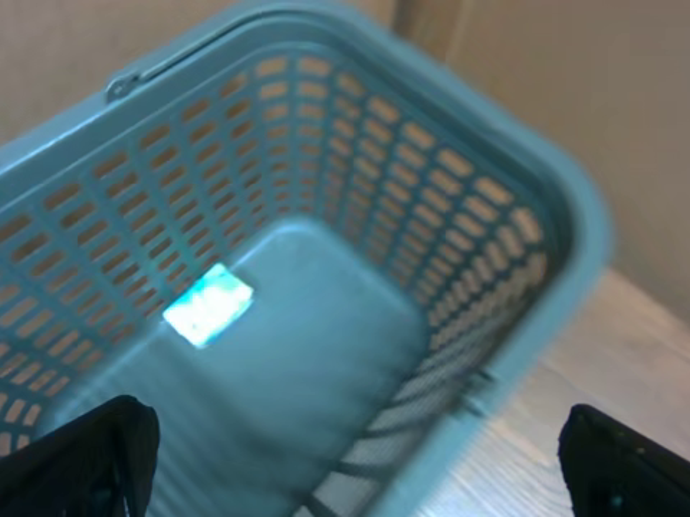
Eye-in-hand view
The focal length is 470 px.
How far away from the viewer does the spot at (670,385) sit, in cm?

Around 52.4 cm.

How far away from the viewer does the spot at (197,62) sit, in cm?

Around 32.2 cm.

How far away from the viewer does the spot at (282,394) sit, in cm?

Around 45.8 cm.

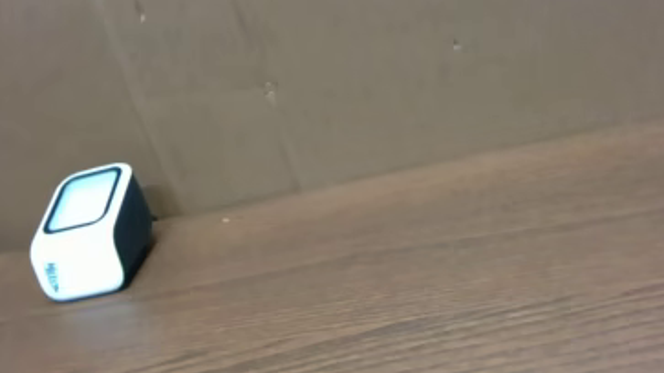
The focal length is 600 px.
How far away from the viewer does the spot at (359,269) sit, in cm?

Around 47.9 cm.

How far away from the viewer does the spot at (438,348) sit, in cm?

Around 37.1 cm.

How far away from the viewer does the spot at (648,17) sit, in cm?

Around 53.9 cm.

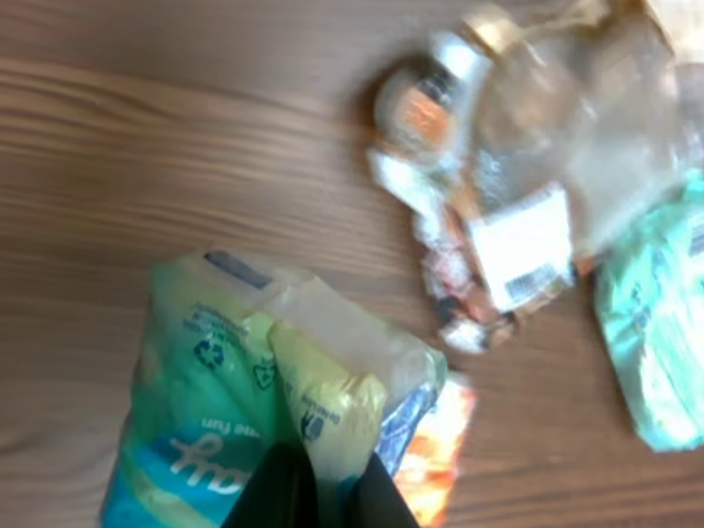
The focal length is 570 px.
How far away from the viewer does the spot at (44,483) sit, in cm?

Around 26.1 cm.

How far away from the viewer does the spot at (586,345) sit, in cm?

Around 29.9 cm.

How far away from the viewer does the spot at (102,372) sit, in cm?

Around 25.5 cm.

